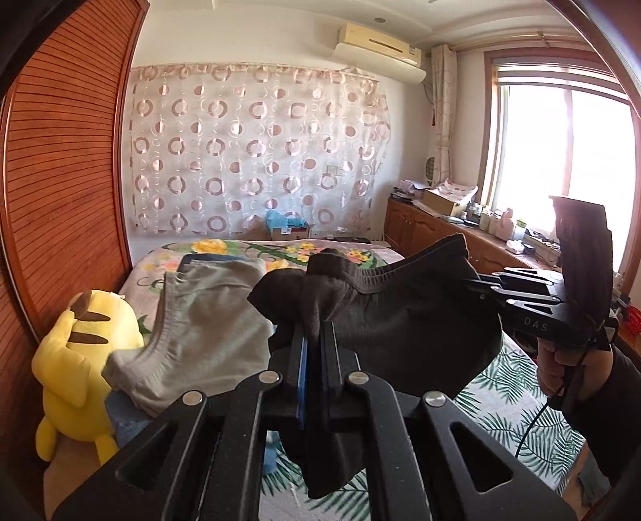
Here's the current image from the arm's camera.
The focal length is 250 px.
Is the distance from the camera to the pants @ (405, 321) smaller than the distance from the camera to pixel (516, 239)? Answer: yes
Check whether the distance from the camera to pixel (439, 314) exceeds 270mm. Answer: no
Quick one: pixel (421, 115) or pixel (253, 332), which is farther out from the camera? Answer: pixel (421, 115)
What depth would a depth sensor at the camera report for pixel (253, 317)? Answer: 236mm
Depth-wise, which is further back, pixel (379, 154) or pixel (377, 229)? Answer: pixel (377, 229)
